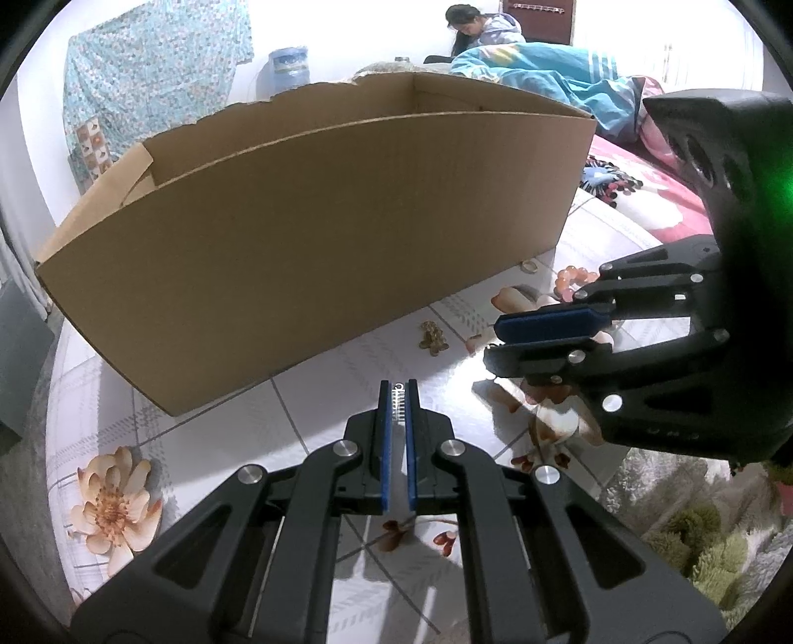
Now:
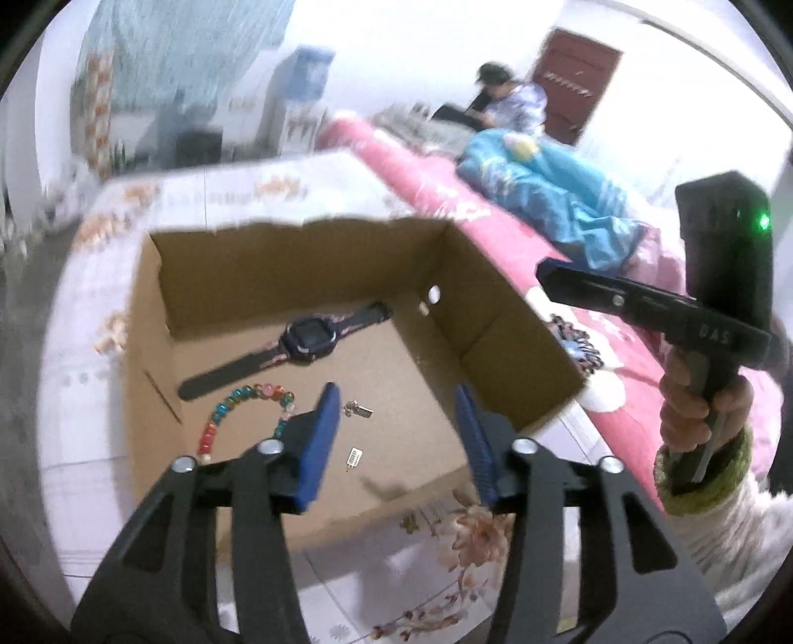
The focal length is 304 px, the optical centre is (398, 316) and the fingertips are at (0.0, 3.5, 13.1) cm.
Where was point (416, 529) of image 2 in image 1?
[444, 348]
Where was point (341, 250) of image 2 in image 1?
[315, 113]
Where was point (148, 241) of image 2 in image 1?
[140, 144]
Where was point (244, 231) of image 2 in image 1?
[220, 115]
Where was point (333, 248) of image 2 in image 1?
[307, 113]
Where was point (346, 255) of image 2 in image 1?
[322, 118]
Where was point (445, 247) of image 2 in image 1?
[417, 92]
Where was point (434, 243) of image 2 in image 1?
[407, 94]
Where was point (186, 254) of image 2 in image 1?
[174, 148]
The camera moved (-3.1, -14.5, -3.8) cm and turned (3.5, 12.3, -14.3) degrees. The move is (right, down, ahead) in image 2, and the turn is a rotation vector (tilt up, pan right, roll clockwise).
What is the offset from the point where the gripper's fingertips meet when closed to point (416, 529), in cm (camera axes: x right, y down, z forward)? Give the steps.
Same point in image 1: (444, 348)
Lens distortion: too large to triangulate
Depth by eye: about 20.1 cm
Right of the camera: about 1.4 cm
Down from the camera: about 17.2 cm
Offset = (right, down, depth) - fingertips = (1.4, 17.2, 20.1) - (0.0, 3.5, 13.1) = (1.4, 13.7, 7.0) cm
Between the fingers? no
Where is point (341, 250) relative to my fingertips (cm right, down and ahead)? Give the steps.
Same point in image 1: (315, 113)
Lens distortion: too large to triangulate
Depth by eye: about 27.8 cm
Right of the camera: about -5.4 cm
Down from the camera: about -6.2 cm
Offset = (right, down, depth) - fingertips = (-5.4, -6.2, 27.8) - (0.0, 3.5, 13.1) = (-5.4, -9.7, 14.7) cm
Between the fingers? no
